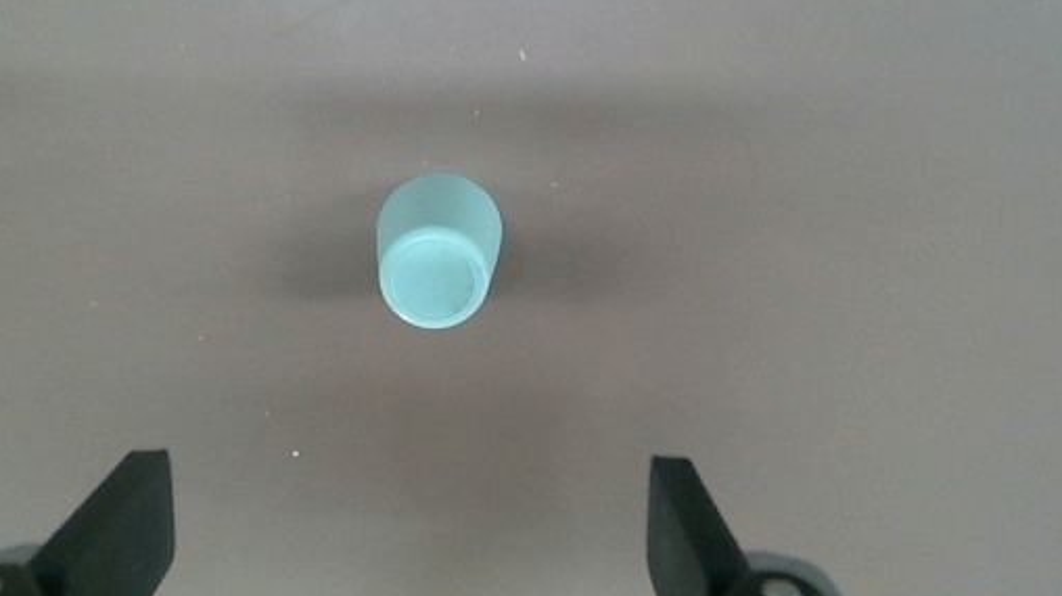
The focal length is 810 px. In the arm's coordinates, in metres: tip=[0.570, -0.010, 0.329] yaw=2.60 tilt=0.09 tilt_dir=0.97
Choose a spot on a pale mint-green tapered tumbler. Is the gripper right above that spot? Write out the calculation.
Pale mint-green tapered tumbler: at (440, 224)
Going straight down, the gripper lands at: (450, 165)
Offset right in the image ≈ -0.004 m
Offset up in the image ≈ -0.016 m
Image right, in the arm's axes = (cos(yaw), sin(yaw)) = (cos(2.60), sin(2.60)) = (-0.857, 0.516)
Image up, in the arm's axes = (-sin(yaw), cos(yaw)) = (-0.516, -0.857)
Move = offset right × image right + offset up × image up = -0.004 × (-0.857, 0.516) + (-0.016) × (-0.516, -0.857) = (0.012, 0.012) m
New position = tip + move = (0.570, -0.010) + (0.012, 0.012) = (0.582, 0.002) m
Length of the move = √(0.012² + 0.012²) = 0.017 m
Lined up (within 0.02 m)? 0.017 < 0.02, so yes
